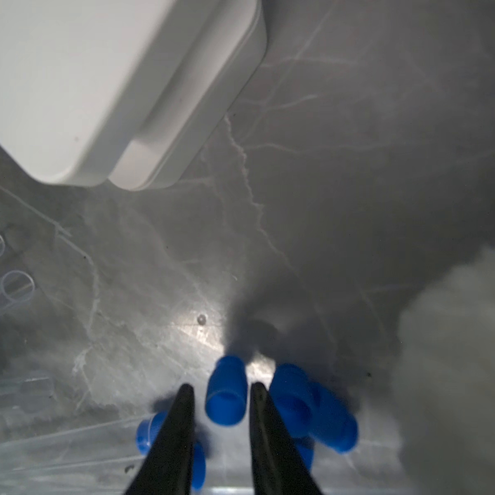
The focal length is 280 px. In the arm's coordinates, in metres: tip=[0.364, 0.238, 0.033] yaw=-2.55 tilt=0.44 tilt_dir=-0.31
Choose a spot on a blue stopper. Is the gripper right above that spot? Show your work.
Blue stopper: at (227, 389)
Going straight down, the gripper lands at: (217, 394)
Error right in the picture: about 0.003 m
Error up in the picture: about 0.003 m
Picture right, in the arm's axes = (cos(yaw), sin(yaw)) = (cos(-2.55), sin(-2.55)) = (-0.830, -0.558)
Picture up, in the arm's axes = (-sin(yaw), cos(yaw)) = (0.558, -0.830)
Move = error right * picture right + error up * picture up = 0.003 * (-0.830, -0.558) + 0.003 * (0.558, -0.830) = (-0.001, -0.004) m
New position = tip + move = (0.364, 0.238) + (-0.001, -0.004) = (0.363, 0.234) m
Length of the move = sqrt((-0.001)^2 + (-0.004)^2) = 0.004 m
Lined up (within 0.02 m)? 0.004 < 0.02, so yes
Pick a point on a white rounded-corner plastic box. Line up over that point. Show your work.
White rounded-corner plastic box: at (100, 88)
Going straight down, the gripper lands at: (217, 394)
Error right in the picture: about -0.013 m
Error up in the picture: about 0.082 m
Picture right, in the arm's axes = (cos(yaw), sin(yaw)) = (cos(-2.55), sin(-2.55)) = (-0.830, -0.558)
Picture up, in the arm's axes = (-sin(yaw), cos(yaw)) = (0.558, -0.830)
Move = error right * picture right + error up * picture up = -0.013 * (-0.830, -0.558) + 0.082 * (0.558, -0.830) = (0.057, -0.061) m
New position = tip + move = (0.364, 0.238) + (0.057, -0.061) = (0.421, 0.177) m
Length of the move = sqrt(0.057^2 + (-0.061)^2) = 0.083 m
Lined up already (within 0.02 m)? 0.083 >= 0.02, so no
